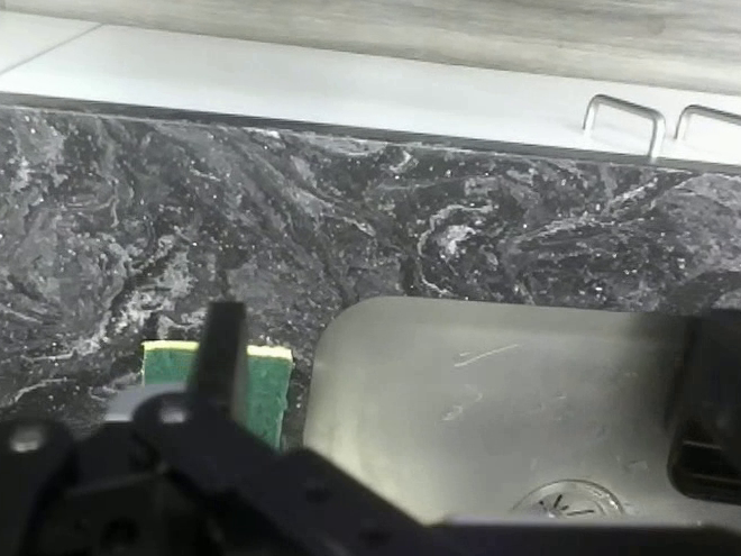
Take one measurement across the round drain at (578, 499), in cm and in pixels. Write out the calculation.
Physical size: about 8.7 cm
Edge pixels: (522, 499), (618, 499)
Size in the image = 618 - 522 = 96 px
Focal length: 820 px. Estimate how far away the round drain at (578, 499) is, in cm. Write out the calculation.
Distance from the camera = focal length * physical size / size in the image = 820 * 8.7 / 96 = 74.3 cm
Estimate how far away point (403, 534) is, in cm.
8.5
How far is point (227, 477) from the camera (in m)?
0.096
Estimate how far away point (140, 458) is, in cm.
11.1
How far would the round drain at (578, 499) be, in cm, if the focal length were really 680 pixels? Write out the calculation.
Distance from the camera = focal length * physical size / size in the image = 680 * 8.7 / 96 = 61.6 cm
